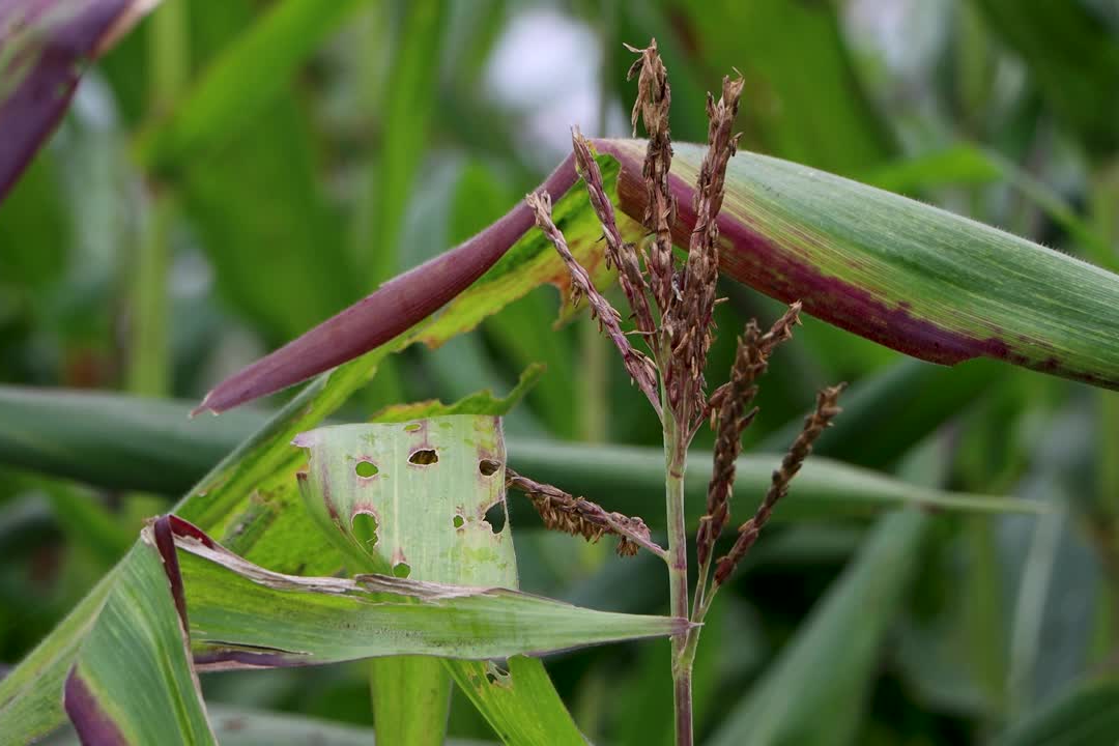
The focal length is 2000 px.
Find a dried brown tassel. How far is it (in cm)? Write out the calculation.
Pixel: (705, 258)
Opposite edges: (691, 428), (725, 77)
Size in the image = √((725 - 691)² + (428 - 77)²) = 353 px
True size ≈ 13.5 cm
Distance = focal length · true size / size in the image = 2000 · 13.5 / 353 = 76.5 cm
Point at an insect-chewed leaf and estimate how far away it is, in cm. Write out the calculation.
Pixel: (370, 618)
Opposite edges: (187, 605), (684, 626)
Size in the image = √((684 - 187)² + (626 - 605)²) = 497 px
True size ≈ 20.1 cm
Distance = focal length · true size / size in the image = 2000 · 20.1 / 497 = 80.9 cm
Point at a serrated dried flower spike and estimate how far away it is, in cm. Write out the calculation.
Pixel: (594, 300)
Opposite edges: (531, 194), (658, 409)
Size in the image = √((658 - 531)² + (409 - 194)²) = 250 px
True size ≈ 9.9 cm
Distance = focal length · true size / size in the image = 2000 · 9.9 / 250 = 79.2 cm
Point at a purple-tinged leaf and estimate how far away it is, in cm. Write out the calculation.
Pixel: (383, 310)
Opposite edges: (195, 410), (574, 179)
Size in the image = √((574 - 195)² + (410 - 179)²) = 444 px
True size ≈ 19.6 cm
Distance = focal length · true size / size in the image = 2000 · 19.6 / 444 = 88.3 cm
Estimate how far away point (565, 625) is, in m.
0.778
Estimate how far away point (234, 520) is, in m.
0.953
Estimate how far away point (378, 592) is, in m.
0.800
